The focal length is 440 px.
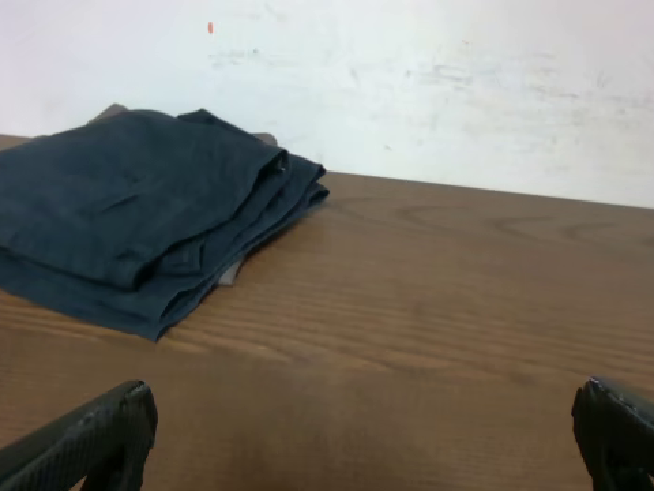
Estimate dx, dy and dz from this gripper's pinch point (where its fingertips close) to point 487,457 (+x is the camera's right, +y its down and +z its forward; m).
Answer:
(0.091, 0.097, 0.168)

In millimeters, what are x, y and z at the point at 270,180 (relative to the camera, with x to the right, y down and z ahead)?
(-57, -66, 461)

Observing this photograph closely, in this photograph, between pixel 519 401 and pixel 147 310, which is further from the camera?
pixel 147 310

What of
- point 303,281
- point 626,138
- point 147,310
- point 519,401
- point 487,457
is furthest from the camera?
point 626,138

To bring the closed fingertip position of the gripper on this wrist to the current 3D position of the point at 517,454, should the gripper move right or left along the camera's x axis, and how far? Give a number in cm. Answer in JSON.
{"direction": "right", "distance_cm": 11.1}

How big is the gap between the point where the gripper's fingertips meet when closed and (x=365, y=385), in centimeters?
22.3

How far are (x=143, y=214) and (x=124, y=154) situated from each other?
0.360 feet

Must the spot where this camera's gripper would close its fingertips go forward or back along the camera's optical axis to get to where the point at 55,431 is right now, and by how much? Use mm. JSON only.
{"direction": "back", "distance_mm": 21}

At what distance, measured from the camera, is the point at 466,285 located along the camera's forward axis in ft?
1.355

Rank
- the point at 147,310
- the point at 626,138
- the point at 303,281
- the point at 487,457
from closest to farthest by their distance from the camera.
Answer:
the point at 487,457 < the point at 147,310 < the point at 303,281 < the point at 626,138

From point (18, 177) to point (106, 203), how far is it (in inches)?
3.09

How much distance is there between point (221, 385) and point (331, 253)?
0.184m

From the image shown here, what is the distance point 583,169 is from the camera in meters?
0.570

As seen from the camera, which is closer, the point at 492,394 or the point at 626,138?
the point at 492,394

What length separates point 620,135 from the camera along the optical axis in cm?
54.1

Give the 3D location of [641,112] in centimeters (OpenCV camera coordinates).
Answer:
(39.7, -16.9, 52.3)

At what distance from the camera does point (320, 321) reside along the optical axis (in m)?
0.362

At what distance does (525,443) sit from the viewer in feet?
0.892

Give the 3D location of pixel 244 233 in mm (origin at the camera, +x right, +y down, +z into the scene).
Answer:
(-76, -11, 420)

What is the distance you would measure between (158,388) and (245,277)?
129 millimetres

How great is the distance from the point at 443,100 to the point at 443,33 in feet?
0.254

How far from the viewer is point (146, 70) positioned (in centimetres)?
57.3

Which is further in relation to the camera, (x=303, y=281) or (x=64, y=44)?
(x=64, y=44)

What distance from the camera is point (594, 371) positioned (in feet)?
1.072

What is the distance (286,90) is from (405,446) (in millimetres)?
447

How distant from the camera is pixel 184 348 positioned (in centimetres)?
32.9

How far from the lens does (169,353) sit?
32.3 centimetres
